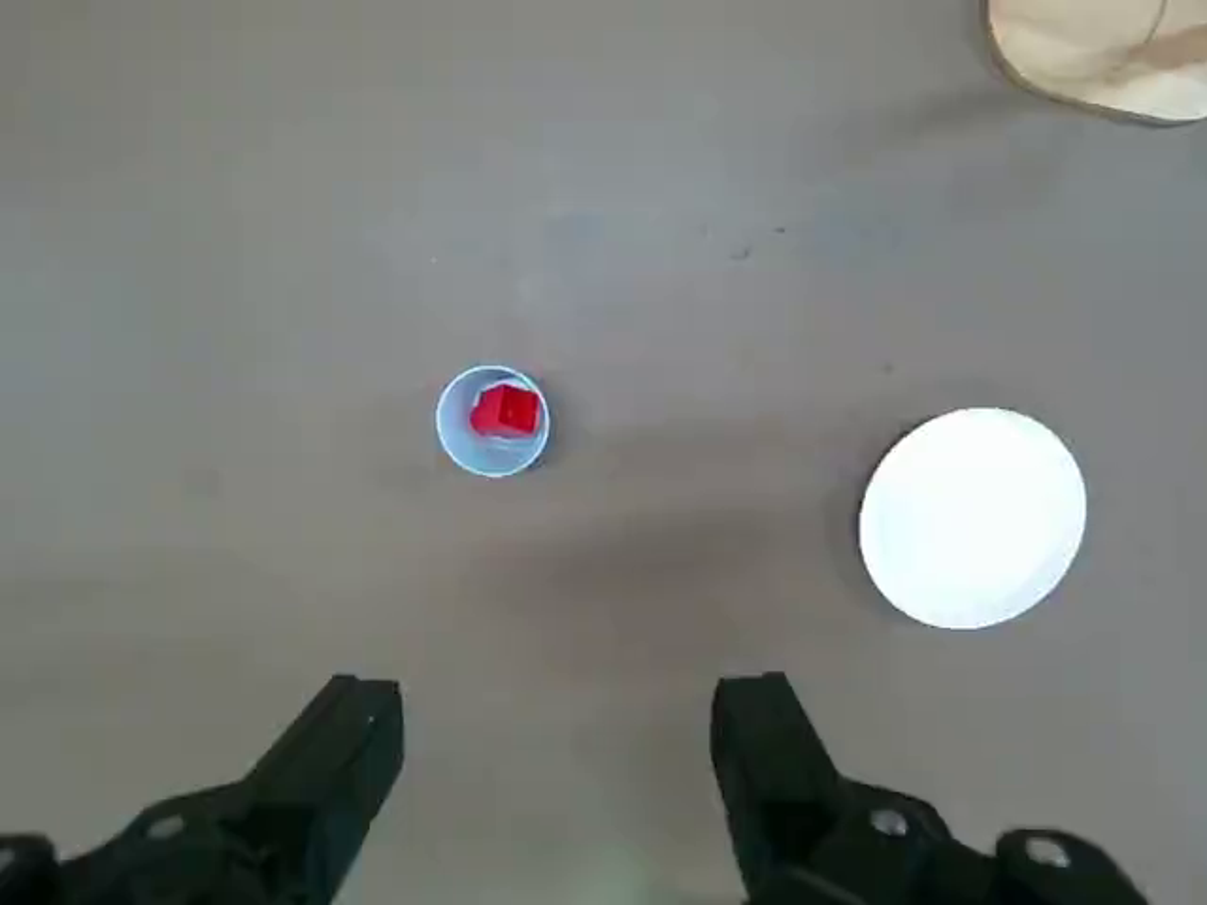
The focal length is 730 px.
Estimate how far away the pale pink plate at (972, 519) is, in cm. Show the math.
Actual size ≈ 18.7 cm
Edges: (859, 518), (1085, 518)
Size in pixels = 1085 − 859 = 226 px
Depth = focal length × actual size / size in pixels = 730 × 18.7 / 226 = 60.4 cm
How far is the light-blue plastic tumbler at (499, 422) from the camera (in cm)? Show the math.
Actual size ≈ 8.1 cm
Edges: (436, 422), (551, 422)
Size in pixels = 551 − 436 = 115 px
Depth = focal length × actual size / size in pixels = 730 × 8.1 / 115 = 51.4 cm
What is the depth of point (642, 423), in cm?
58.1
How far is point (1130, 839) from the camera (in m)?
0.663
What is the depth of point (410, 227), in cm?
54.9
